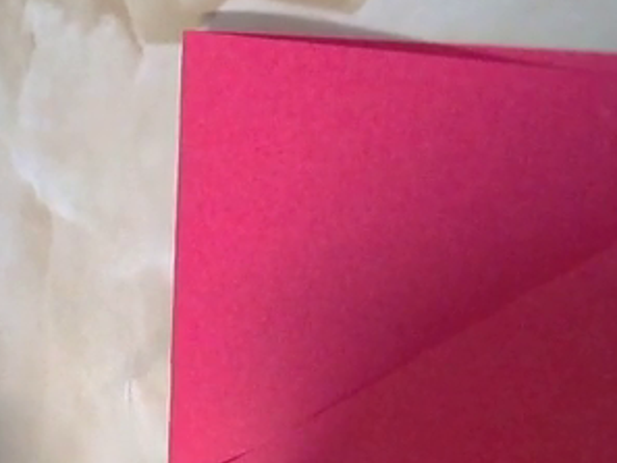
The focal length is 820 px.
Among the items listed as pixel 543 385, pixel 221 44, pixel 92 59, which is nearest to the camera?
pixel 543 385

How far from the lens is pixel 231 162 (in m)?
0.090

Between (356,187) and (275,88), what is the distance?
0.014 metres

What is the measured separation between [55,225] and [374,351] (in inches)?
2.48

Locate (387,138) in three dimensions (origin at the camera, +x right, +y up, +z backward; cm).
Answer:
(0.7, 0.8, -7.6)

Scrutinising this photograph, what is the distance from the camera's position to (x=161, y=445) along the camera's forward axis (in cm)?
10.9

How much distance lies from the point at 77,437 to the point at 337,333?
0.202 feet

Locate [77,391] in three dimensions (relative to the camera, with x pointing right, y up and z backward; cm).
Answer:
(-3.6, -2.5, -12.3)

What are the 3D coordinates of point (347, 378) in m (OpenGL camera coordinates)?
(0.004, -0.015, -0.082)

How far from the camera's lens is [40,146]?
0.122 meters

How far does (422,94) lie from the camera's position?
2.87 inches

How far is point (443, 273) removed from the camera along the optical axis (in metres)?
0.073

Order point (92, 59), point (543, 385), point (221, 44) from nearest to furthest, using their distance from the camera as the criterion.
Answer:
point (543, 385), point (221, 44), point (92, 59)

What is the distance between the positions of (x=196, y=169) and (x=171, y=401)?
3.1cm

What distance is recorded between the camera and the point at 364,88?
0.077 meters

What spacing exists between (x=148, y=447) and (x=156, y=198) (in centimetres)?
3.5

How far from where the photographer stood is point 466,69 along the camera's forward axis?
70mm

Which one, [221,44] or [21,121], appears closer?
[221,44]

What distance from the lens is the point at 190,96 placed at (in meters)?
0.094

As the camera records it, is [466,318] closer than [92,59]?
Yes

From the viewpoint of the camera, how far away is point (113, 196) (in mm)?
110
